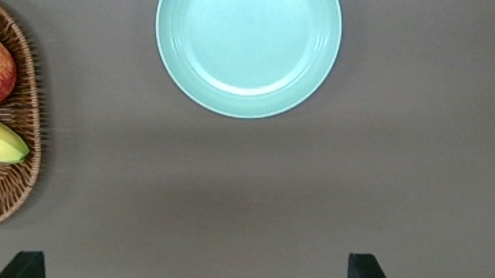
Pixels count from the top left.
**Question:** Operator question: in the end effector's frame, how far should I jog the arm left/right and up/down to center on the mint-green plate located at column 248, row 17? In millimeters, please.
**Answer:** right 29, up 85

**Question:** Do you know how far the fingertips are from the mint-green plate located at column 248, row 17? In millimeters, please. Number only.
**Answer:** 421

